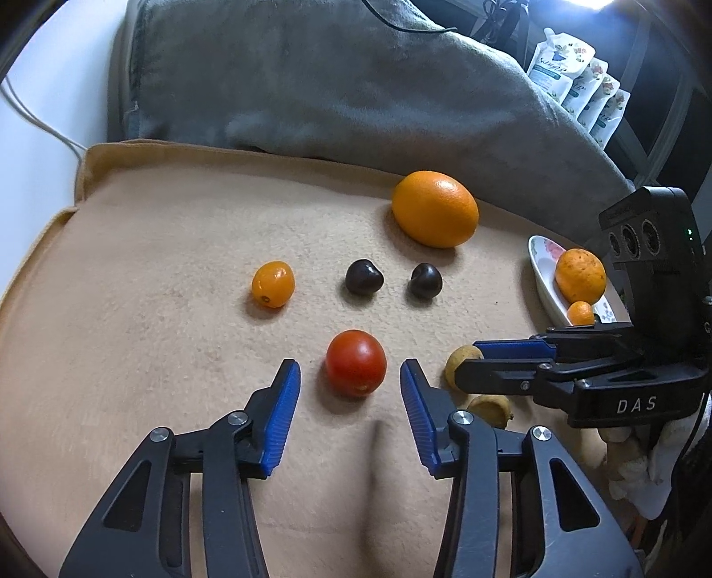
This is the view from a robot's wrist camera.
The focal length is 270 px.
Question: Estimate the camera's range to the surface at (x=354, y=379). Use centimeters.
Answer: About 12.0 centimeters.

Question: depth from camera for the surface at (x=554, y=152)
Use centimeters.
Answer: About 23.6 centimeters.

Question: distance camera the surface at (x=559, y=369)
Use centimeters.
Answer: About 9.4 centimeters.

Question: in the picture how much farther away the surface at (x=568, y=284) is than the surface at (x=177, y=401)
Use centimeters.
Answer: About 13.5 centimeters.

